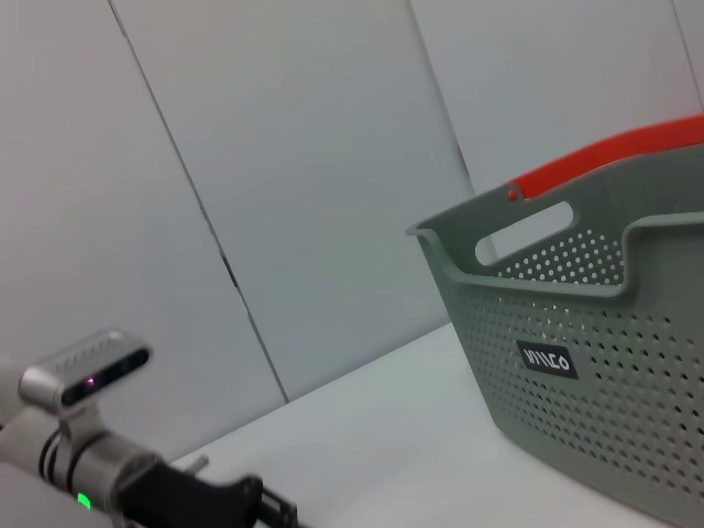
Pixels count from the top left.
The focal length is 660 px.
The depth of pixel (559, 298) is 38.9 cm.
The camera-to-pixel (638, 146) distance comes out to 62.1 cm.
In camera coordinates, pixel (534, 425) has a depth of 49.4 cm.
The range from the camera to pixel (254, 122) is 86.6 cm.
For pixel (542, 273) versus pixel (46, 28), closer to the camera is pixel (542, 273).
